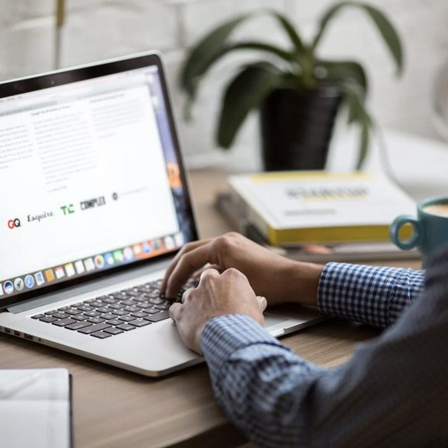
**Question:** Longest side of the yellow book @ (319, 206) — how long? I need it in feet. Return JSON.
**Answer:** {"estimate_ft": 0.8}

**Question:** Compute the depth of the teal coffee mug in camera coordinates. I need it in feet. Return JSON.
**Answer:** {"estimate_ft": 4.3}

